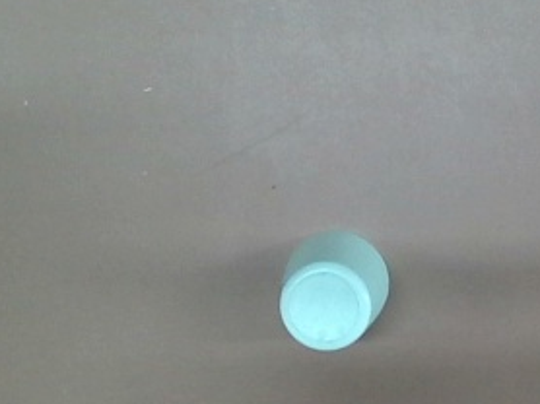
The light blue cup seen at column 335, row 290 is approximately 65 mm in width.
Measured from the camera, the light blue cup seen at column 335, row 290 is 461 mm away.
